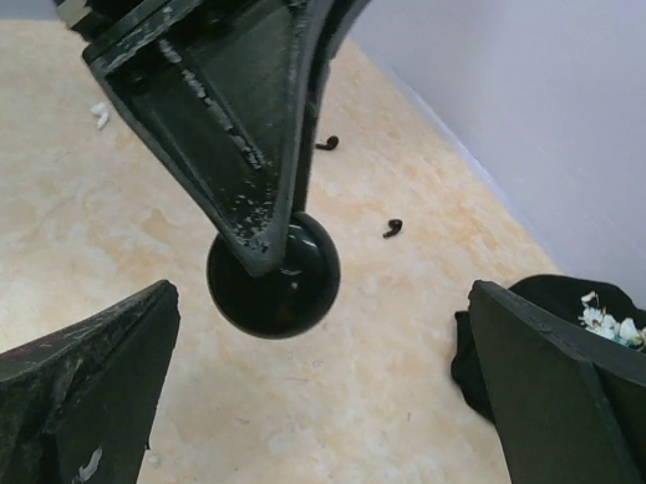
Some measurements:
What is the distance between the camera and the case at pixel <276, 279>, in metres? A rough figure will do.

0.17

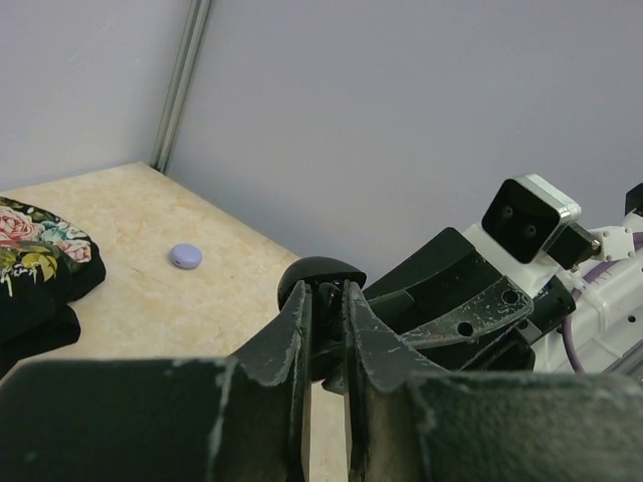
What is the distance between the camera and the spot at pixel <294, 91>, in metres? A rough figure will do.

0.75

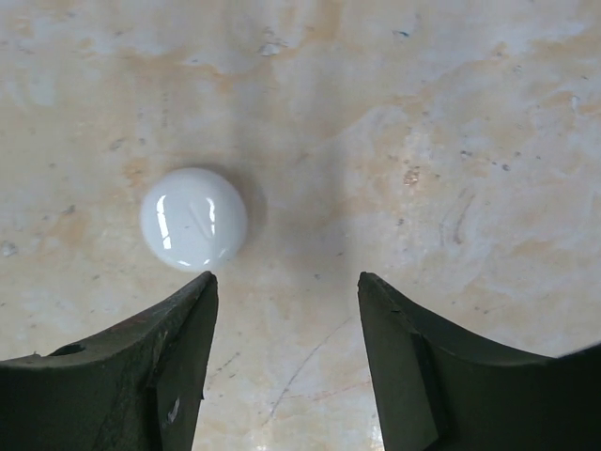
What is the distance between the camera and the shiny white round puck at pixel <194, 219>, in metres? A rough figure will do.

0.18

